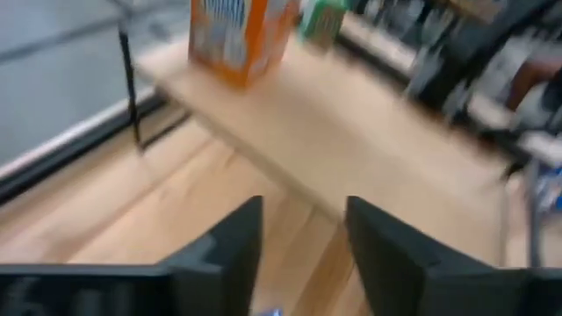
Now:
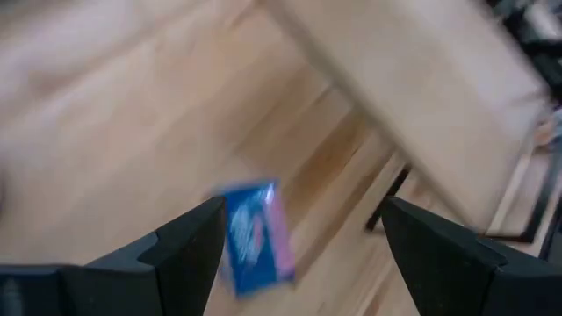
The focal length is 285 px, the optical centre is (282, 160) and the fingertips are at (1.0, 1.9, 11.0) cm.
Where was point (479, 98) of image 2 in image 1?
[443, 194]
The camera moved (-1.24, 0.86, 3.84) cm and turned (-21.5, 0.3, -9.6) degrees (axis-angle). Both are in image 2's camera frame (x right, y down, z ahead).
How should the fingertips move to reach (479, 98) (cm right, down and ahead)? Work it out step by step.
Same point in image 1: (443, 194)
Lens distortion: small
With the camera's turn undone = (443, 194) rotated by (21.5, -0.3, 9.6) degrees = (443, 113)
Parallax in x = 443 - 479 = -36 px
Pixels from centre = 443 - 282 = 161 px
Depth = (focal length × move right - pixels from centre × move ahead) / parallax = (285 × (-1.24) - 161 × 3.84) / (-36) = (-353.4 - 618.24) / (-36) = -971.64 / (-36) = 27.0 cm
Right of the camera ≈ 18.9 cm
Down from the camera ≈ -5.9 cm
From the fingertips = (right, down, depth) - fingertips = (18.9, -5.9, 27.0) - (1.0, 1.9, 11.0) = (17.9, -7.8, 16.0) cm
Between the fingers? no
